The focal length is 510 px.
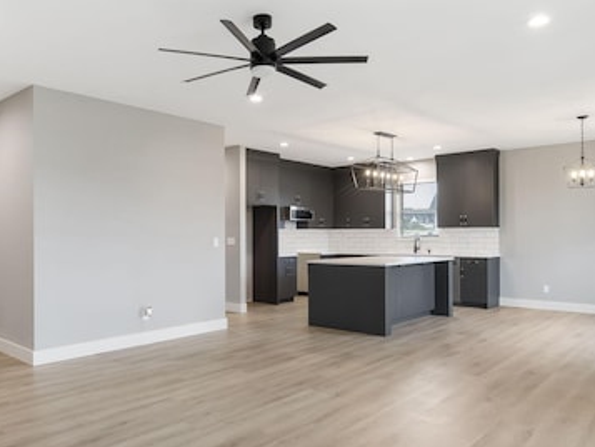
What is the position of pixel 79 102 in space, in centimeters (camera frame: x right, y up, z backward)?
(-228, 125, -522)

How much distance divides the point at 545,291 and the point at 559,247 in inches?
29.6

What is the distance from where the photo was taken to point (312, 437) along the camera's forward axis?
3.12 meters

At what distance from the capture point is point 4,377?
4.30 metres

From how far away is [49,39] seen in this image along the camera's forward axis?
12.5ft

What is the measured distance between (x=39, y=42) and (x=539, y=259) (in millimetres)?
8081

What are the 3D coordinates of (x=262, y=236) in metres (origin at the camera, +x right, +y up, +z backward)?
(-0.65, -0.23, -9.17)

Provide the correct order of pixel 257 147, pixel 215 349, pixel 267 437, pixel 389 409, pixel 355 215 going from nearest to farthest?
pixel 267 437
pixel 389 409
pixel 215 349
pixel 257 147
pixel 355 215

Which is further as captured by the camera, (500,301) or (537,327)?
(500,301)

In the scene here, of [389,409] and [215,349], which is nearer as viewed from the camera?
[389,409]

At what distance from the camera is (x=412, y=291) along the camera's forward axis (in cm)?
733

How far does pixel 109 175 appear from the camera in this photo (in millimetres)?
5466

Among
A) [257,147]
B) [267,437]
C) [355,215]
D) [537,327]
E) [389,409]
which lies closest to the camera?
[267,437]

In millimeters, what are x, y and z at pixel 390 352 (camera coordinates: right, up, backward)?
(973, -1374, -5443)

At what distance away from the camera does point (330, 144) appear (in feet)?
27.8

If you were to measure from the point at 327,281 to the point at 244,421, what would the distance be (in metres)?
3.58

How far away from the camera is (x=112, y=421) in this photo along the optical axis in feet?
10.9

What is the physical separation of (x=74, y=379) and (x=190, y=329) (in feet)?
6.87

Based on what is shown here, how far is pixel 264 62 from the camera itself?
11.2 ft

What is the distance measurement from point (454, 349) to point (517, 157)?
4747mm

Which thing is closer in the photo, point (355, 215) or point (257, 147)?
point (257, 147)

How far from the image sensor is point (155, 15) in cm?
348

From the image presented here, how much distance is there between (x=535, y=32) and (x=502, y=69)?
83 cm
